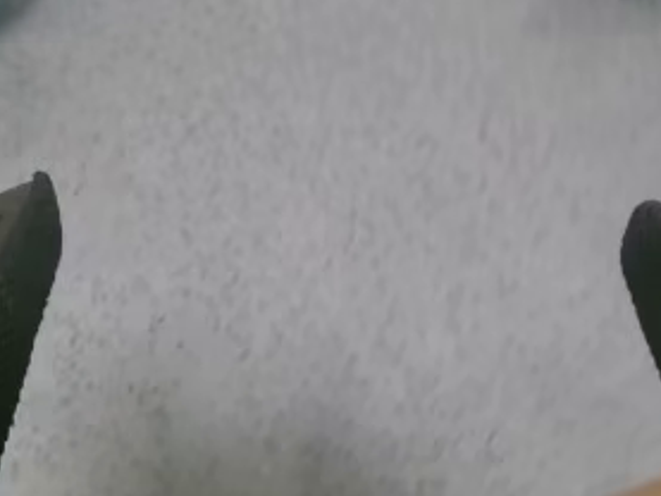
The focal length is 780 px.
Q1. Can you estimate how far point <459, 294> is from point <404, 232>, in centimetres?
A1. Roughly 4.7 cm.

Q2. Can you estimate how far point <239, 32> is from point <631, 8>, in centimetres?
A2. Roughly 31.0 cm.

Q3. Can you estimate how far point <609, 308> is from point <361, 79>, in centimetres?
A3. Roughly 20.8 cm.

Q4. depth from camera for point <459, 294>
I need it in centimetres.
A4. Roughly 42.2 cm.

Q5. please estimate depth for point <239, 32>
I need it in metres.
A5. Roughly 0.516 m.

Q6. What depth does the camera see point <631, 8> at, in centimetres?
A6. Roughly 61.2 cm.

